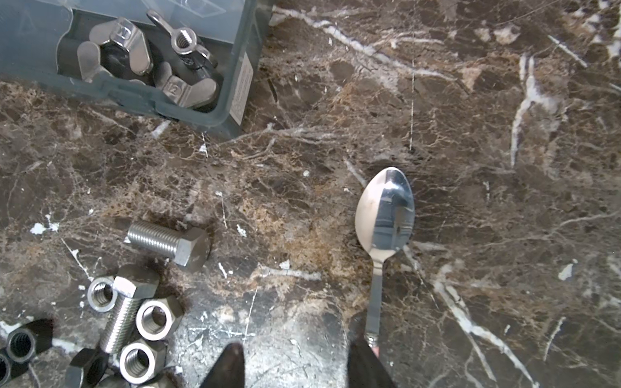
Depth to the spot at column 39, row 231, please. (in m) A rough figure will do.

About 0.19 m from the camera.

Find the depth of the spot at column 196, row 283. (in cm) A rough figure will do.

Approximately 18 cm.

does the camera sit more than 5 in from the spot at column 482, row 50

Yep

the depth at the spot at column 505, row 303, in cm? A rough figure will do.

It's about 18 cm away.

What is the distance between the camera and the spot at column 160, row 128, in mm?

The spot at column 160, row 128 sits about 194 mm away.

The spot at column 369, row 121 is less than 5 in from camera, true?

Nope

